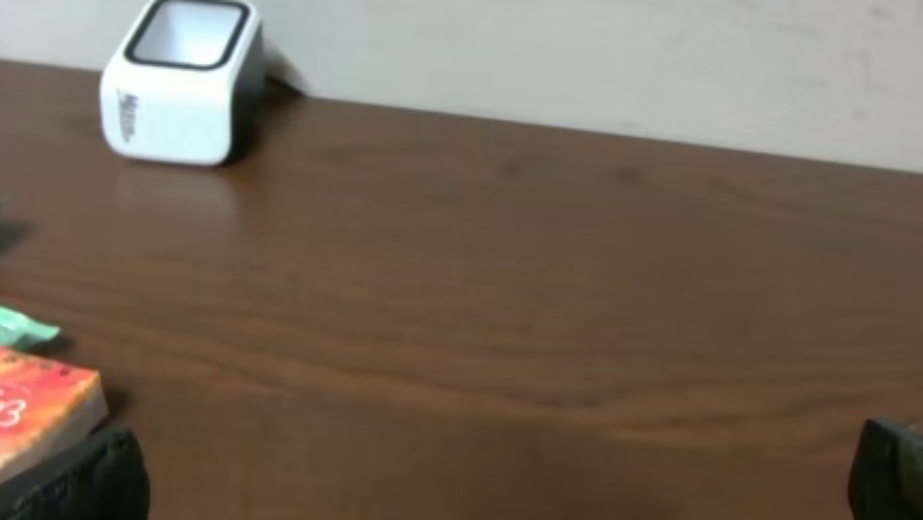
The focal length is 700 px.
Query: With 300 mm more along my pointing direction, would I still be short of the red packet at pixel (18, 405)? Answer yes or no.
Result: no
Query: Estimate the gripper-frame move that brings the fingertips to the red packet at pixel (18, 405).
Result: left: 7.0 in, down: 3.8 in, forward: 5.3 in
